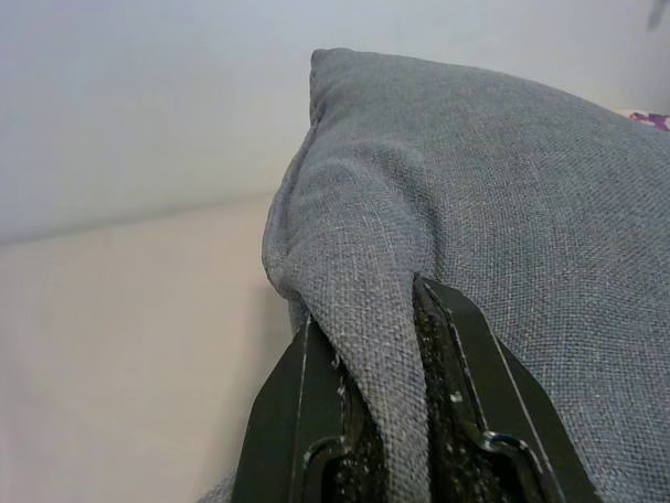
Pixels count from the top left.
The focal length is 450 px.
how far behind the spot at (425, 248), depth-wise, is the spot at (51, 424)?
around 38.2 centimetres
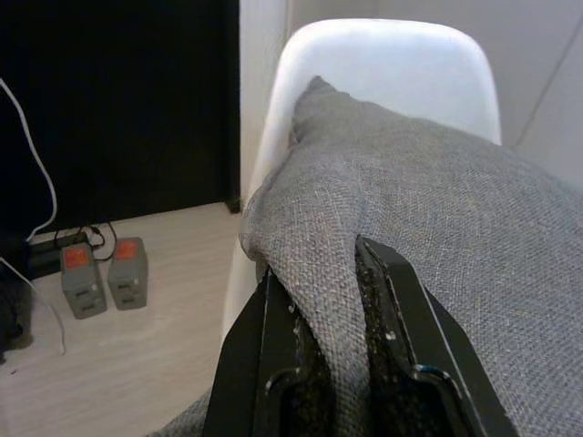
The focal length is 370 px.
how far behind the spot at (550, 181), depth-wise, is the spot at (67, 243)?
around 87.2 centimetres
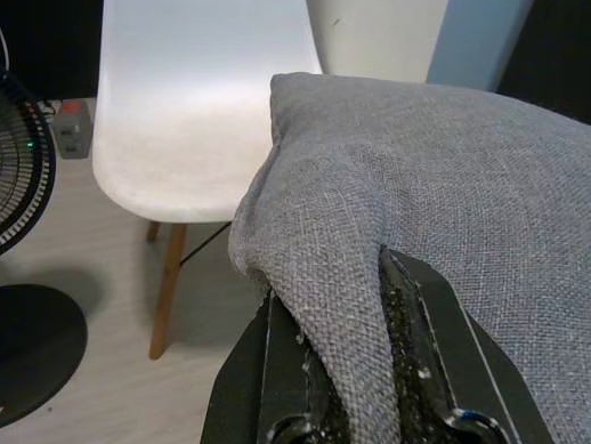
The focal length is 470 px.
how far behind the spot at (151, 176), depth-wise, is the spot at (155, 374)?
around 19.5 centimetres
